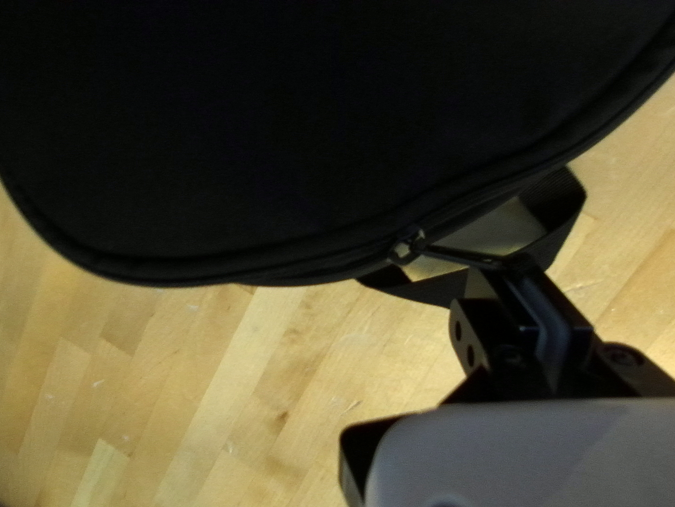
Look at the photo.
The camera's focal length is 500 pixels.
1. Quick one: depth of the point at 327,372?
30.5 cm
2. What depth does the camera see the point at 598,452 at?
7.4 cm
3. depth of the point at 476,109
17.2 cm
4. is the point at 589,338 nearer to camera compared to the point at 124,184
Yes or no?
yes
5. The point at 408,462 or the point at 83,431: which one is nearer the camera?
the point at 408,462
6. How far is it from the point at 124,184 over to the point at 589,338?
16.0 cm
